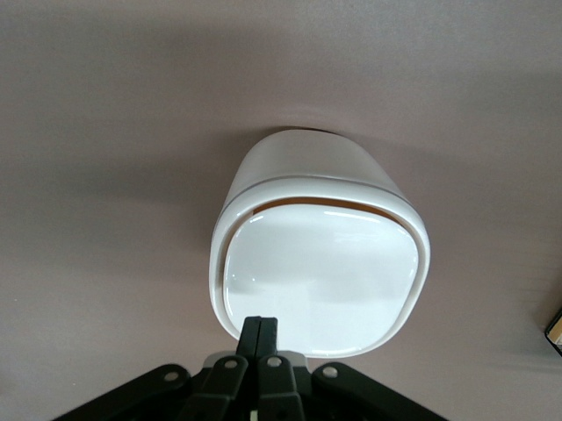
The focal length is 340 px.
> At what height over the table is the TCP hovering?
18.3 centimetres.
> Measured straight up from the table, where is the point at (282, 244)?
13.9 centimetres.
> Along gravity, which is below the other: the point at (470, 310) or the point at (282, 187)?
The point at (470, 310).
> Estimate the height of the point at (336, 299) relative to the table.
13.9 centimetres.
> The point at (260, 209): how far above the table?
13.5 centimetres.
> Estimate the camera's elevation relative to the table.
29.3 centimetres.
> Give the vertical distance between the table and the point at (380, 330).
13.8 centimetres.
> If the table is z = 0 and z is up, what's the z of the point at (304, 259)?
13.9 centimetres.
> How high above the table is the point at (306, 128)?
0.0 centimetres.
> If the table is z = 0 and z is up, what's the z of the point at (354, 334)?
13.8 centimetres.
